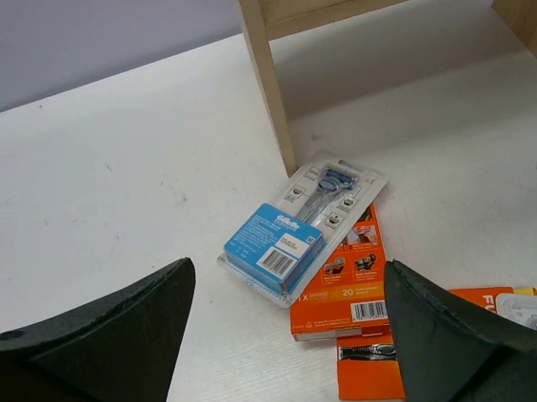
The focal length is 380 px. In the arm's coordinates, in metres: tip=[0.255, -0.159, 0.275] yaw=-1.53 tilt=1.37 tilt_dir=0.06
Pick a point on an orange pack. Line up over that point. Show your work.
Orange pack: at (341, 304)
Going straight down, the gripper lands at: (327, 358)
Offset right in the picture ≈ 0.017 m
Offset up in the picture ≈ 0.041 m
Picture right, in the arm's axes = (cos(yaw), sin(yaw)) = (cos(-1.53), sin(-1.53)) = (0.041, -0.999)
Picture up, in the arm's axes = (-sin(yaw), cos(yaw)) = (0.999, 0.041)
Move = offset right × picture right + offset up × picture up = 0.017 × (0.041, -0.999) + 0.041 × (0.999, 0.041) = (0.042, -0.015) m
Goal = tip + move = (0.255, -0.159) + (0.042, -0.015) = (0.297, -0.174) m
Distance to move = √(0.042² + (-0.015)²) = 0.045 m
Lined up already (within 0.02 m)? 0.045 ≥ 0.02, so no
